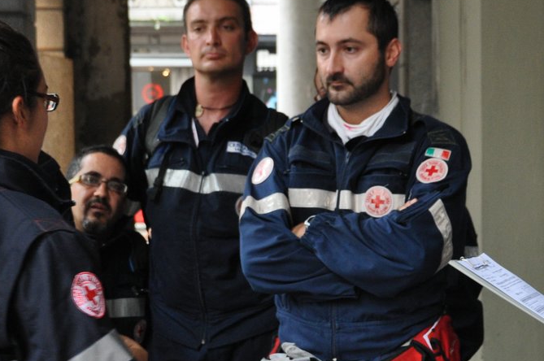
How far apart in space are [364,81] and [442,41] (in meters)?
3.58

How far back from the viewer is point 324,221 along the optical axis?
288 cm

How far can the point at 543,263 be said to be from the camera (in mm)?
5698

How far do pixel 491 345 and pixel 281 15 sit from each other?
11.1 meters

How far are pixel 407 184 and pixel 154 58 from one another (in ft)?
102

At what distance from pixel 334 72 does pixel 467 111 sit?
3.05m

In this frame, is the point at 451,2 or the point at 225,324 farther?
the point at 451,2

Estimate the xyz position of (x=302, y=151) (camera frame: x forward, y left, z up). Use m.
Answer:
(3.08, -0.09, 0.08)

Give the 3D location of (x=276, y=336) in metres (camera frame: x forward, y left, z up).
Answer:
(3.32, -0.02, -0.50)

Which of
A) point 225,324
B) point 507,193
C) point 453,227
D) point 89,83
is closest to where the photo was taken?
point 453,227

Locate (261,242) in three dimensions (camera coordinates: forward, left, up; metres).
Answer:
(2.95, 0.03, -0.18)

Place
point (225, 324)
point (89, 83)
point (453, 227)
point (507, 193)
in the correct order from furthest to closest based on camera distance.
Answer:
point (89, 83), point (507, 193), point (225, 324), point (453, 227)

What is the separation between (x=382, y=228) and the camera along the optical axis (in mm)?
2797

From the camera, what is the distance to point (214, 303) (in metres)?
3.43

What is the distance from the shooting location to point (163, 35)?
33.8 m

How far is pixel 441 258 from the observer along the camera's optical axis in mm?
2815

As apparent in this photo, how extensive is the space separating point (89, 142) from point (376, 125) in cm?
875

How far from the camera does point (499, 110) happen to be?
5.70m

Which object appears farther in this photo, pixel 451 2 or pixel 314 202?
pixel 451 2

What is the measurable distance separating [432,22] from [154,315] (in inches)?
183

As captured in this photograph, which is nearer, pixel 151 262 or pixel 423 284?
pixel 423 284

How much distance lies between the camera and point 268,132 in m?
3.56

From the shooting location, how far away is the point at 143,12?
3582 centimetres
